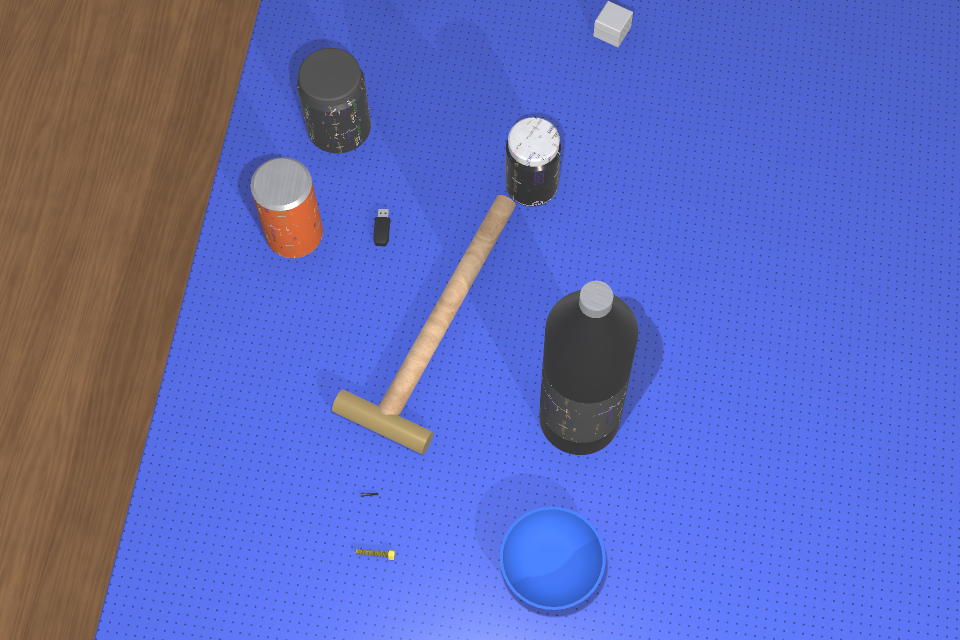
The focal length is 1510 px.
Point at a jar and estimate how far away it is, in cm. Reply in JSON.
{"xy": [334, 100], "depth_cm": 167.4}
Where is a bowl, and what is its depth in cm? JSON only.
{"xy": [552, 558], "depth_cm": 157.3}
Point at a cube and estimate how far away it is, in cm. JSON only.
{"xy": [613, 24], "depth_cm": 180.9}
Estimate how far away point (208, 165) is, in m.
2.737
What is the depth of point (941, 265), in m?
1.711
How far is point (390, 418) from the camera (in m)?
1.615
